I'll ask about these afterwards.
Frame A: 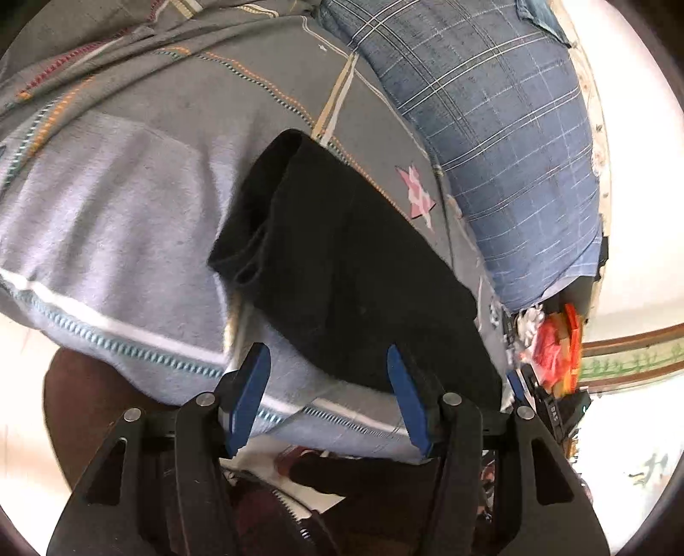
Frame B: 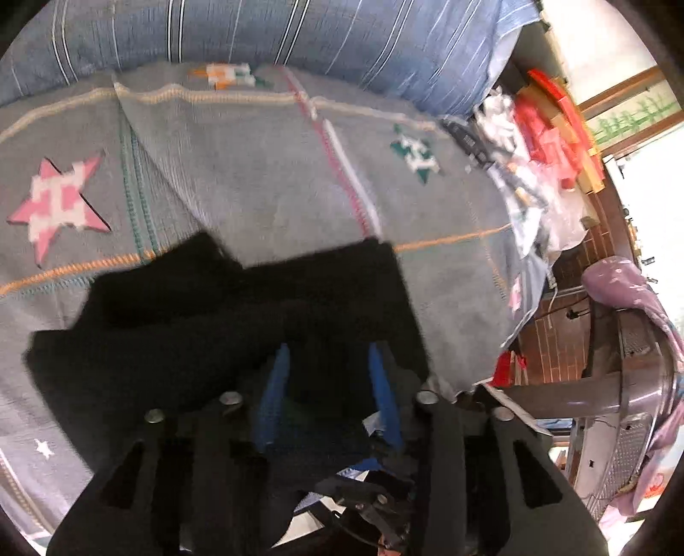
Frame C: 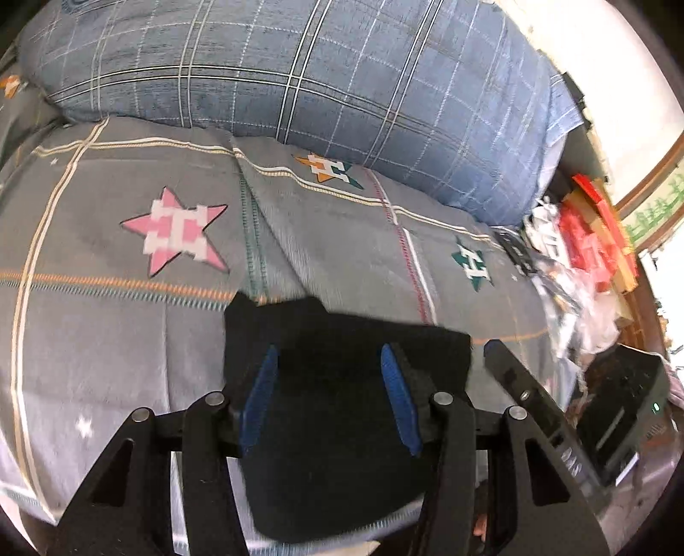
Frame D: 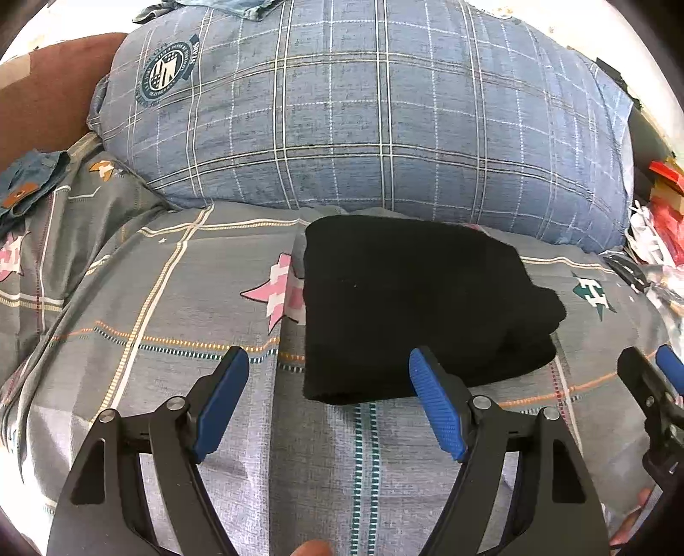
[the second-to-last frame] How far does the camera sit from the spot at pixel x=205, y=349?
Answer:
16.9 centimetres.
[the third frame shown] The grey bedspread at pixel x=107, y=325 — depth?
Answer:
14.2 centimetres.
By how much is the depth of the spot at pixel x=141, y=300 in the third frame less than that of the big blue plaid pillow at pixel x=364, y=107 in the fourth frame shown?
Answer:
15.9 centimetres.
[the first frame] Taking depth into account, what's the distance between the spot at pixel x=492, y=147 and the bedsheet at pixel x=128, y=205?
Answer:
56.5 centimetres.
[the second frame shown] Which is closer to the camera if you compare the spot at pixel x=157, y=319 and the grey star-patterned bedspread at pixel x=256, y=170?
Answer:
The spot at pixel x=157, y=319.
